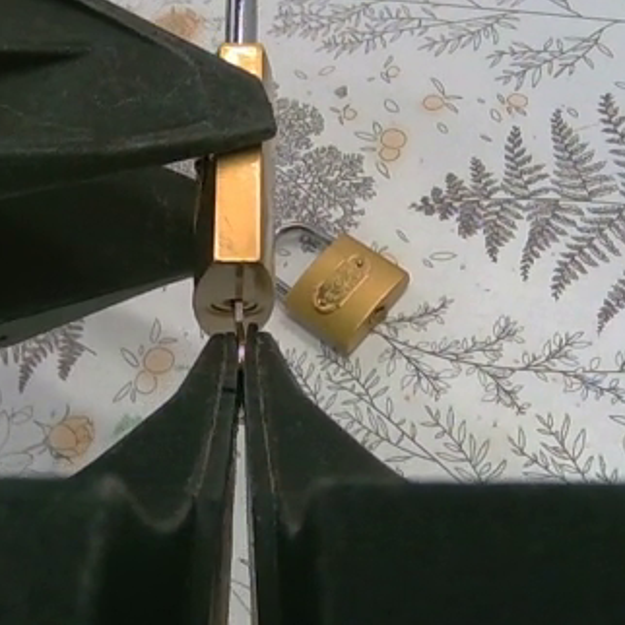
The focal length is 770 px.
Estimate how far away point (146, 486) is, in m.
0.08
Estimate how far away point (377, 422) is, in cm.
26.1
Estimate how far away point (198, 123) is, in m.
0.13
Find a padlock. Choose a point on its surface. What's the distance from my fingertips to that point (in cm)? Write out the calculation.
Where the fingertips would meet: at (242, 351), depth: about 14.9 cm
Padlock: at (350, 288), depth: about 27.5 cm
Ahead = object depth - fingertip depth = 27.5 - 14.9 = 12.6 cm
Right of the fingertips: about 3.8 cm
Down from the fingertips: about -0.6 cm
Distance = sqrt(ahead^2 + right^2 + down^2) = sqrt(12.6^2 + 3.8^2 + (-0.6)^2) = 13.2 cm
